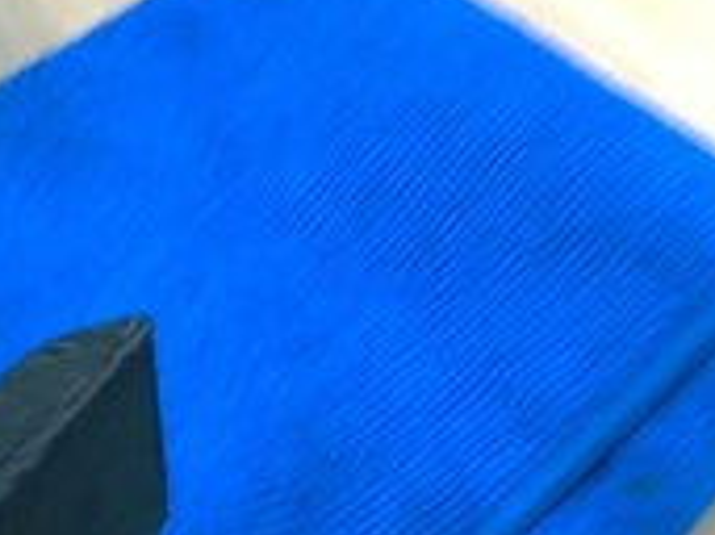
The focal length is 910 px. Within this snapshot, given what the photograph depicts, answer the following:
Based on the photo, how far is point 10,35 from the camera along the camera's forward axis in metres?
0.248

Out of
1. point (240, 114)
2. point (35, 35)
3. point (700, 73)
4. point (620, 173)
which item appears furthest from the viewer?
point (35, 35)

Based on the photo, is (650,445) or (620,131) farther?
(620,131)

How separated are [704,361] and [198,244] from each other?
90mm

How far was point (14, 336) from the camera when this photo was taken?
0.162 metres

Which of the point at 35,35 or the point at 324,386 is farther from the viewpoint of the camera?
the point at 35,35

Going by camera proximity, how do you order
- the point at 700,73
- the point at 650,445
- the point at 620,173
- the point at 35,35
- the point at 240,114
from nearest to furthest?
the point at 650,445 → the point at 620,173 → the point at 240,114 → the point at 700,73 → the point at 35,35

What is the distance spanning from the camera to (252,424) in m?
0.149

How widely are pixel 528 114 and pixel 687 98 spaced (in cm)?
6.4

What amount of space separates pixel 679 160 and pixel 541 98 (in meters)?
0.028

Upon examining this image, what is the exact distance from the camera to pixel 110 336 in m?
0.093

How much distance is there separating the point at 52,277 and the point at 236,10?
2.62 inches

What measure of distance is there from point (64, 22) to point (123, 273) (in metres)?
0.111

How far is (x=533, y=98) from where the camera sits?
0.549 feet

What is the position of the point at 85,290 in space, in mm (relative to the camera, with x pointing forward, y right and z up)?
(166, -48, -4)

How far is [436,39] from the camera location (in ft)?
0.587

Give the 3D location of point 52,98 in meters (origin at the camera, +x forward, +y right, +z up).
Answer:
(0.187, -0.060, 0.033)

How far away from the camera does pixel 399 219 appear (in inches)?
6.41

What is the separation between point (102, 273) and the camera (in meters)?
0.167

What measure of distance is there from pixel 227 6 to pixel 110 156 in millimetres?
41

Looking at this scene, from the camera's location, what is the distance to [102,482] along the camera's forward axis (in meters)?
0.083

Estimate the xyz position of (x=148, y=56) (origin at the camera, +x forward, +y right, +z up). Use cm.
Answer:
(18.9, -4.1, 4.2)

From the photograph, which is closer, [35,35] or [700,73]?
[700,73]
